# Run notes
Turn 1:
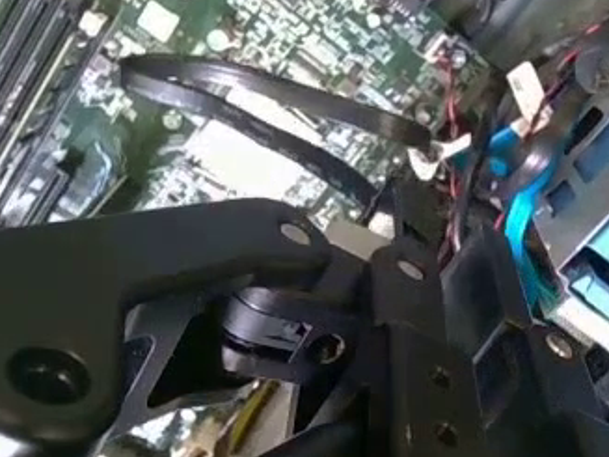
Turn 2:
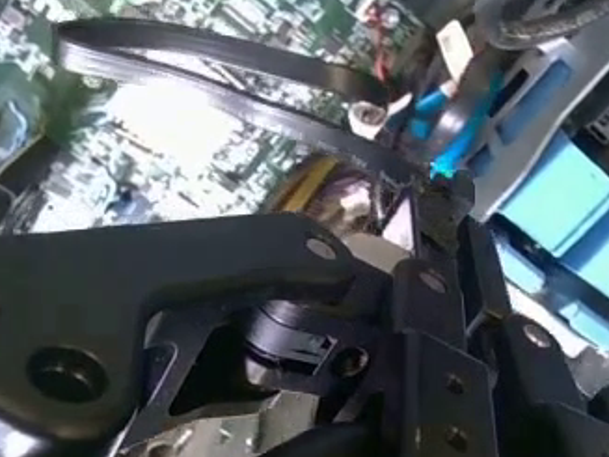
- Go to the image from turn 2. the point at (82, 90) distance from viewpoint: 0.331 m.
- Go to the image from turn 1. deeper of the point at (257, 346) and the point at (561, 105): The point at (561, 105).
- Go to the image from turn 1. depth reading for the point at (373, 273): 0.113 m.
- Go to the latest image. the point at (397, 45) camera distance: 0.309 m.
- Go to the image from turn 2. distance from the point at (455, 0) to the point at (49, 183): 0.197 m.
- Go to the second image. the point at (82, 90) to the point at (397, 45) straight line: 0.134 m.
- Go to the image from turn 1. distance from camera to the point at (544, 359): 0.112 m.
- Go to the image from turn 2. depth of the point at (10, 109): 0.336 m.
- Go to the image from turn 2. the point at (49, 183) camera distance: 0.351 m.
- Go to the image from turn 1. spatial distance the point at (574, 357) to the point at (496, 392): 0.014 m.
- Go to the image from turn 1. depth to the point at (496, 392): 0.114 m.
